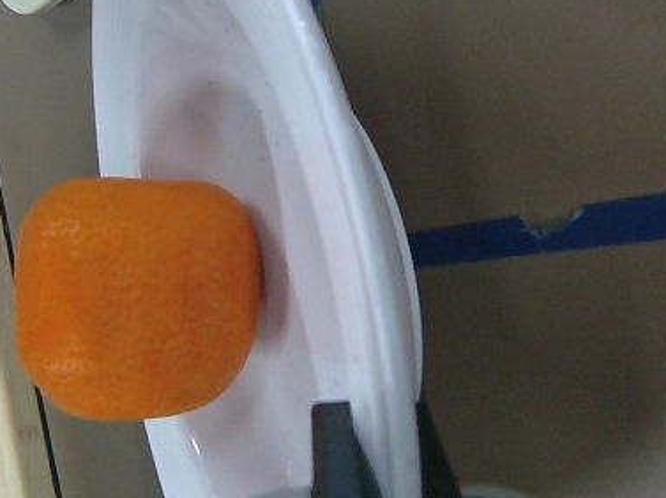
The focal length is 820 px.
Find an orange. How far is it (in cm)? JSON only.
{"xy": [136, 269], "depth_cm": 20.8}
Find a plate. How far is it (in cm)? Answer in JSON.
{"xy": [219, 87], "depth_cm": 22.2}
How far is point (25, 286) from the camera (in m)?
0.214
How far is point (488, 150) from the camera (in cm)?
19.9
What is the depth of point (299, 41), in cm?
13.6
